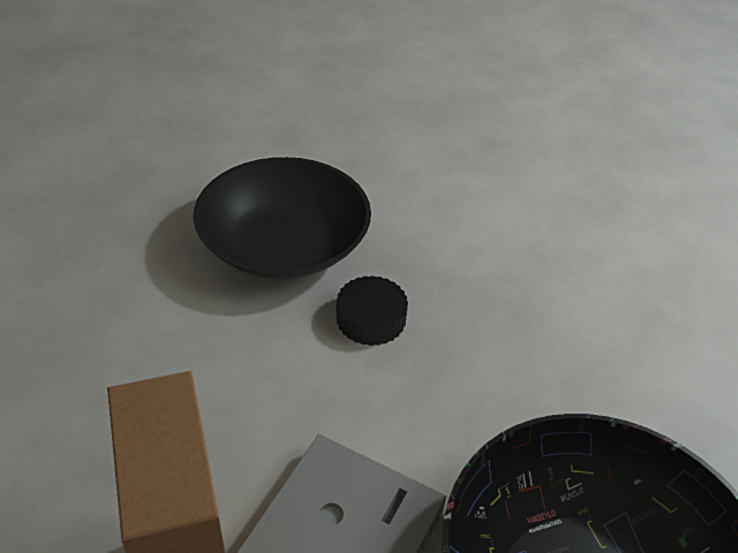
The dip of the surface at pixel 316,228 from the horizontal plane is 0°.
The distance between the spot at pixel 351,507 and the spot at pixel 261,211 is 8.9 inches.
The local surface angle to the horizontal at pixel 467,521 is 56°.
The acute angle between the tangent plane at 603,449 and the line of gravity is 28°.
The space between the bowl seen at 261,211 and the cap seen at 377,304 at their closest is 0.5 inches.
